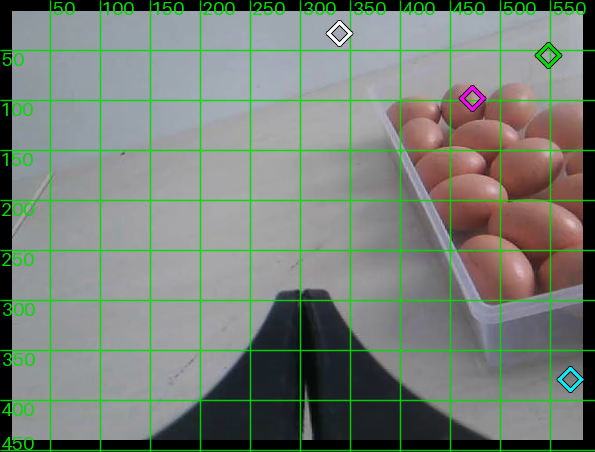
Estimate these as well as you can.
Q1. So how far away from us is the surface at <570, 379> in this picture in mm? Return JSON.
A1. {"result_mm": 246}

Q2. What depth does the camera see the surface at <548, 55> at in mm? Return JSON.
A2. {"result_mm": 444}

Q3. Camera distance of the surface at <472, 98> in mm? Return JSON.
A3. {"result_mm": 416}

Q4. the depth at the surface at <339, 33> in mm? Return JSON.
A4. {"result_mm": 616}

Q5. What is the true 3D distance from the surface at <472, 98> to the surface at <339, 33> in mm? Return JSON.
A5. {"result_mm": 265}

